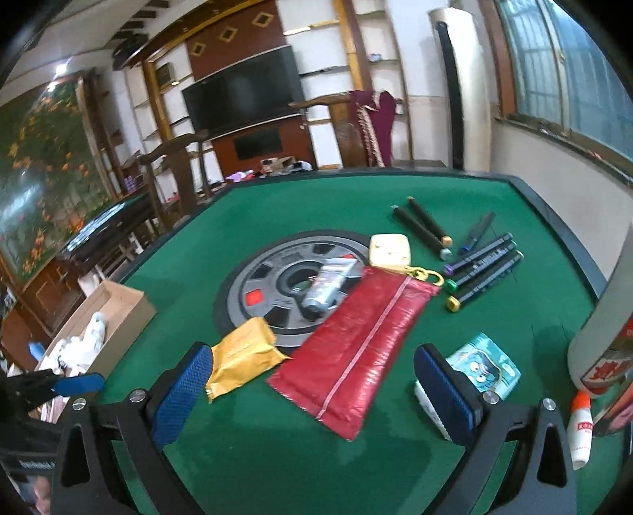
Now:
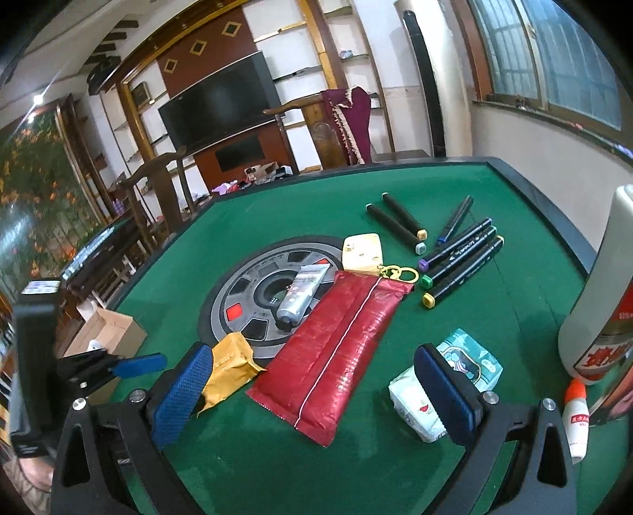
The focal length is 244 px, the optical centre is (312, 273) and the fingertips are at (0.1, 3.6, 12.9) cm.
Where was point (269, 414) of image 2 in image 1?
[291, 404]
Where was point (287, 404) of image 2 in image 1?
[311, 394]
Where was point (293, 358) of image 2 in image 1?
[320, 348]
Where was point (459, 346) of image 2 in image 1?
[482, 349]
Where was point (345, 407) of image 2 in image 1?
[372, 400]
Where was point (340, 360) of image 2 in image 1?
[370, 353]
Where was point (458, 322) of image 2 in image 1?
[481, 327]
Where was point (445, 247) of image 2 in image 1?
[469, 255]
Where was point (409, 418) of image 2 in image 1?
[433, 414]
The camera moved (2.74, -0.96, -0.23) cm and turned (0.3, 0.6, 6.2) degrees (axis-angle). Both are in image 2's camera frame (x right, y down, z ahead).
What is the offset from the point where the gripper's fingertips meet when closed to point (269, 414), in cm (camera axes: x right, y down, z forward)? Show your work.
Same point in image 1: (291, 404)
Lens distortion: too large to triangulate
Estimated depth ~ 17.6 cm
Right of the camera ~ -3.6 cm
Down from the camera ~ 11.7 cm
Offset = (right, down, depth) - fingertips = (-3.6, 11.7, 17.6) - (0.1, 3.6, 12.9) = (-3.7, 8.1, 4.7) cm
Would closing now pinch that exact spot? no
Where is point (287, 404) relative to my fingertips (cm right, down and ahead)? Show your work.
Same point in image 1: (311, 394)
Lens distortion: too large to triangulate
Estimated depth ~ 16.6 cm
Right of the camera ~ -1.9 cm
Down from the camera ~ 9.9 cm
Offset = (right, down, depth) - fingertips = (-1.9, 9.9, 16.6) - (0.1, 3.6, 12.9) = (-2.0, 6.3, 3.7) cm
Would closing now pinch that exact spot? no
